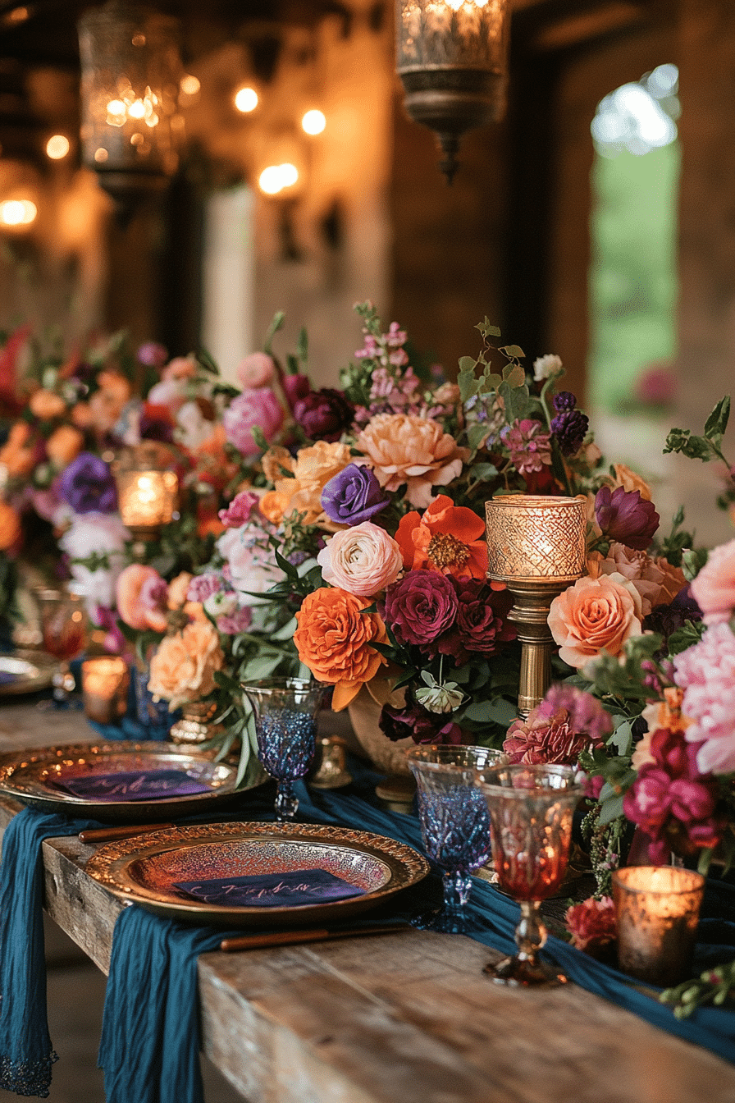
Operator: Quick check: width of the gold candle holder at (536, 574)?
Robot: Roughly 0.09 metres.
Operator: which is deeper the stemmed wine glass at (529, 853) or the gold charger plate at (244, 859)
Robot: The gold charger plate.
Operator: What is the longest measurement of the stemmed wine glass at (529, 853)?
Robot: Roughly 0.18 metres.
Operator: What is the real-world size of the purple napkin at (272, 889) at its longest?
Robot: Roughly 0.17 metres.
